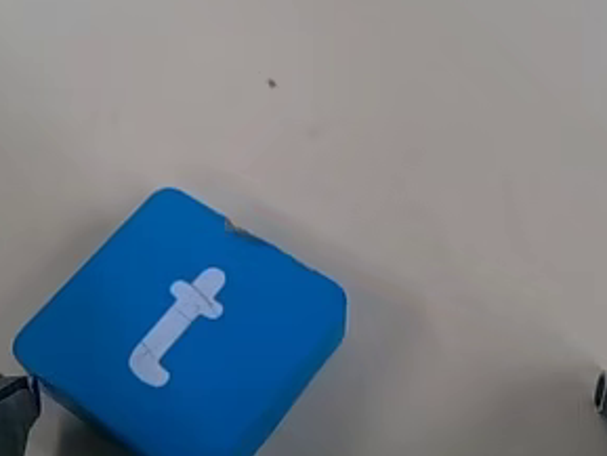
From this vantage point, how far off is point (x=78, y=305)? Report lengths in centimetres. ~10.6 centimetres.
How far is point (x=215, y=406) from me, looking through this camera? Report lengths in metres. ~0.098 metres.
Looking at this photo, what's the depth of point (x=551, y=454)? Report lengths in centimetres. ~10.7 centimetres.
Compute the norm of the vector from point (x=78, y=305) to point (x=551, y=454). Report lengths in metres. ~0.065 metres.
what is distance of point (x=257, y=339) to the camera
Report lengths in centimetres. ~10.3 centimetres.
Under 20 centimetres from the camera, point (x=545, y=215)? Yes.
